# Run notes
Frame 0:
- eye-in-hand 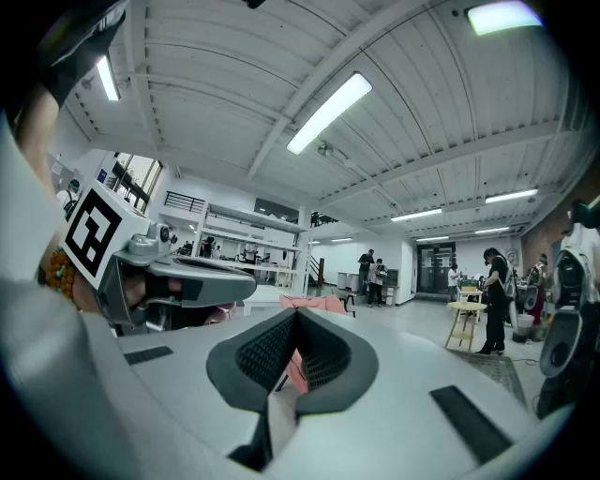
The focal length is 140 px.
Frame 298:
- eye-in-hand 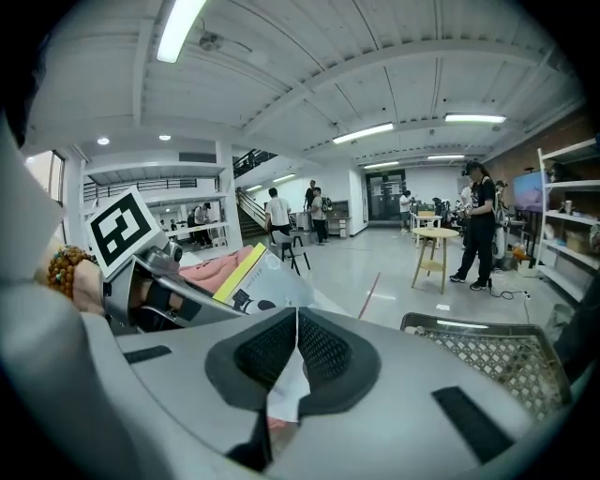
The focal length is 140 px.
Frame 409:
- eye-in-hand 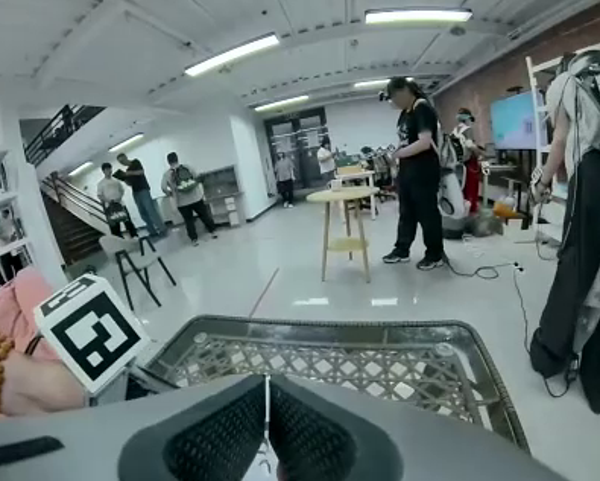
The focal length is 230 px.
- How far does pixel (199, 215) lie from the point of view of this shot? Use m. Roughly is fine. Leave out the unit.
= 4.1
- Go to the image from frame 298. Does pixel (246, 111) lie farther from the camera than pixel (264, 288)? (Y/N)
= Y.
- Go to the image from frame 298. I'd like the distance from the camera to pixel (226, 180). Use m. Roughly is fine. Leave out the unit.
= 2.2
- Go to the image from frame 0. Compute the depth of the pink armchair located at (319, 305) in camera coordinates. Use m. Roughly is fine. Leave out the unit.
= 1.3
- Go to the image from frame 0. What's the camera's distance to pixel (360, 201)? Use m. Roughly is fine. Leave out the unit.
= 3.6
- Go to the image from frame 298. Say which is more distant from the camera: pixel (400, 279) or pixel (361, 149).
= pixel (361, 149)
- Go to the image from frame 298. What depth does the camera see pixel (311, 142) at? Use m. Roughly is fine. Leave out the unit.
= 3.5
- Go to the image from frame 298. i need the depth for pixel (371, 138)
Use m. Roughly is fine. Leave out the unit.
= 3.1
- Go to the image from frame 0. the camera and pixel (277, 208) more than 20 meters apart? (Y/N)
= N.
